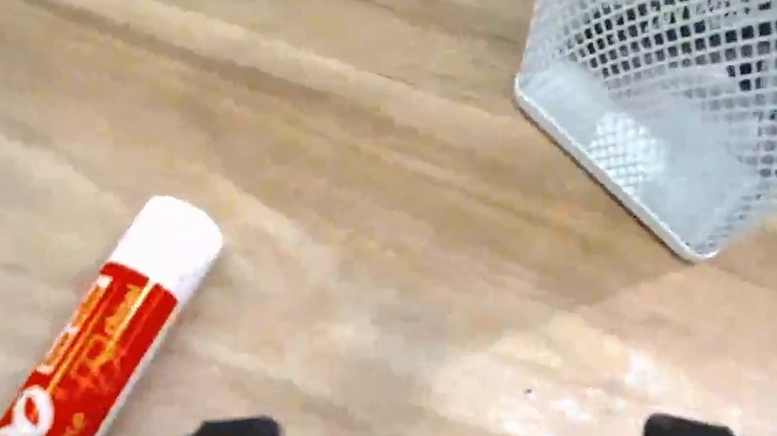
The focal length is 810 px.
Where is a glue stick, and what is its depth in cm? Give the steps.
Position in the image: (98, 363)
Opposite edges: (48, 349), (124, 399)
Apparent size = √((124 − 48)² + (399 − 349)²) = 91 px
Real size ≈ 1.7 cm
Distance = focal length × real size / apparent size = 810 × 1.7 / 91 = 15.1 cm
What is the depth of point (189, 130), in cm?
19.2
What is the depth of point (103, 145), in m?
0.18
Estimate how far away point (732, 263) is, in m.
0.21
